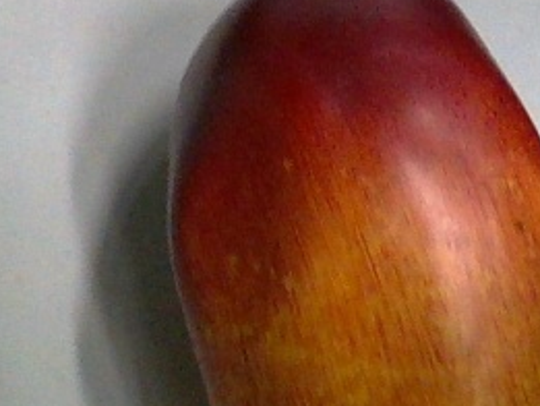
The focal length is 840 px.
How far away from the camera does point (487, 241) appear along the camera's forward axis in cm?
10.9

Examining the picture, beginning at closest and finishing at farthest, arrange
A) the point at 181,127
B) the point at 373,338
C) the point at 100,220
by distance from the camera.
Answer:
the point at 373,338, the point at 181,127, the point at 100,220

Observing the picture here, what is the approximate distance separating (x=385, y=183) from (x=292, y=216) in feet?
0.043

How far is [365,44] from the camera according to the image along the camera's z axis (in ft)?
0.392

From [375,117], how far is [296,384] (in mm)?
36

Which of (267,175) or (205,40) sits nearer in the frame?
(267,175)

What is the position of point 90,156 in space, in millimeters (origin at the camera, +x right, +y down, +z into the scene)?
(-37, -10, 171)

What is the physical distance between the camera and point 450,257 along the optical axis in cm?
10.7

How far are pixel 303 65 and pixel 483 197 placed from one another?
0.031 metres

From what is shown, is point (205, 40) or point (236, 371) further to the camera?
point (205, 40)

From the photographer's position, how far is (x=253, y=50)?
0.123 m

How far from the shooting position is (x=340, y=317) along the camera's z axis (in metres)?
0.107

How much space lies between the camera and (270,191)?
0.111 m

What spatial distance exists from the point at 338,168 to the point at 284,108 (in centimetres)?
1.2

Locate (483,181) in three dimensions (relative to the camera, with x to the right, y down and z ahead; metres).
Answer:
(0.028, -0.003, 0.112)

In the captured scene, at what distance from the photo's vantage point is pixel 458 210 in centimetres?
10.9

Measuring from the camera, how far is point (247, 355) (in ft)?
0.355

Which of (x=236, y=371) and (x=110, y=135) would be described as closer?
(x=236, y=371)

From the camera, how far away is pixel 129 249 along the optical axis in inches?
6.48

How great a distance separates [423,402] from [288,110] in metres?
0.041

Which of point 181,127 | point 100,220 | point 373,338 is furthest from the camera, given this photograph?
point 100,220

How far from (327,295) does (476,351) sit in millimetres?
19

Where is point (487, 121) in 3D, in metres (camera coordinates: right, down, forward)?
(0.030, -0.012, 0.116)
